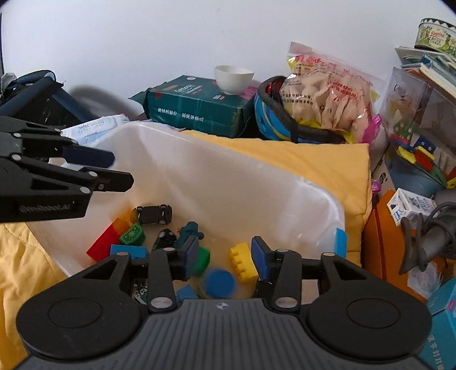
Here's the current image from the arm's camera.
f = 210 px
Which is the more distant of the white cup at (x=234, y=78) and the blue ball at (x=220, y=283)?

white cup

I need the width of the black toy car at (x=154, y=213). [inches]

1.0

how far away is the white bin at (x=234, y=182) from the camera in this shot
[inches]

8.7

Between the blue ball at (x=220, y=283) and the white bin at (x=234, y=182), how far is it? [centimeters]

11.7

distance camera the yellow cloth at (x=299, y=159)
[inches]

13.7

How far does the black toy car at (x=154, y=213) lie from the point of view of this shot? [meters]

0.278

